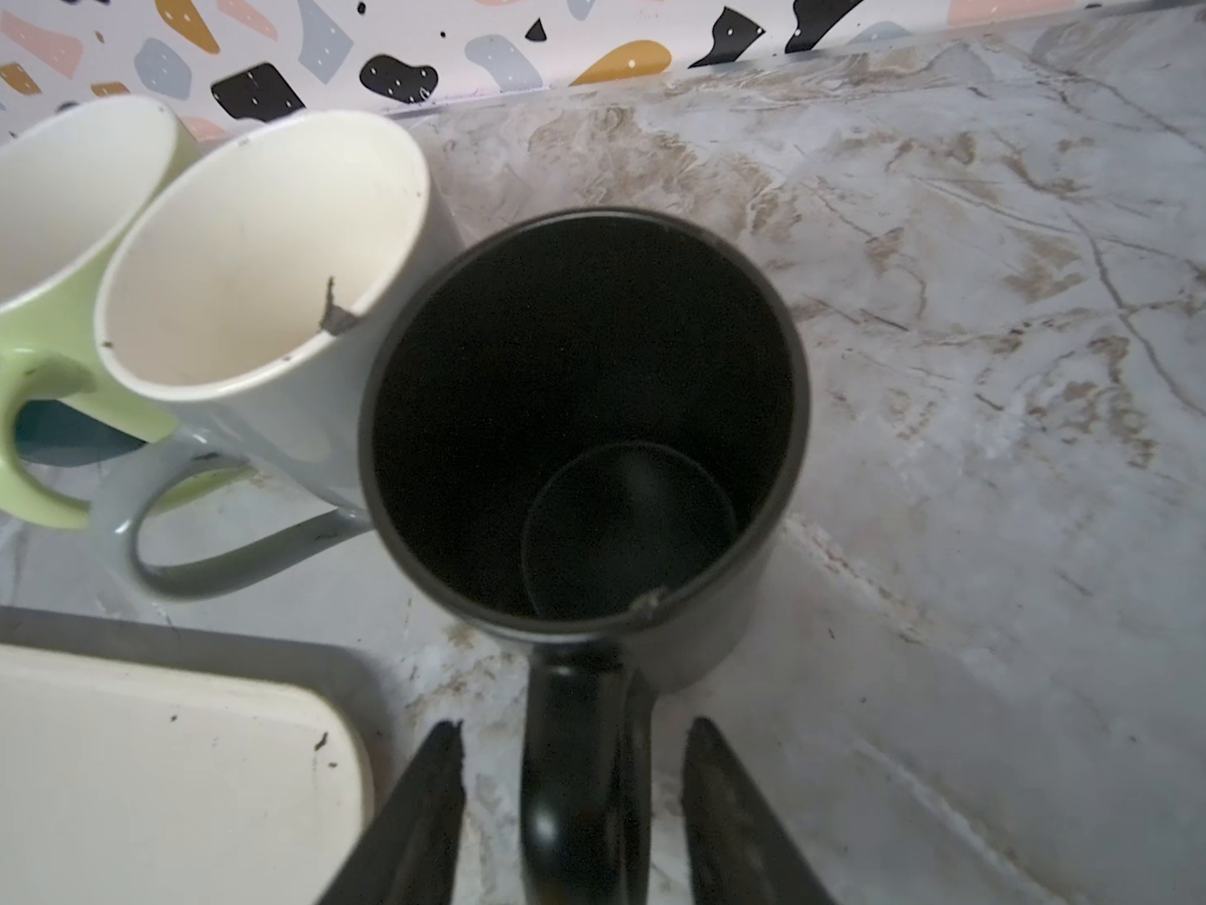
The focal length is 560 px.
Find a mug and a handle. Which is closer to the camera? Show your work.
Mug: pixel (264, 275), depth ≈ 16.1 cm
Handle: pixel (588, 714), depth ≈ 8.9 cm
Depths: 8.9 < 16.1
Answer: handle
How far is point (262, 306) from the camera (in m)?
0.162
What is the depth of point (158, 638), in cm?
20.3
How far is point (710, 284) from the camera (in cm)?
11.2
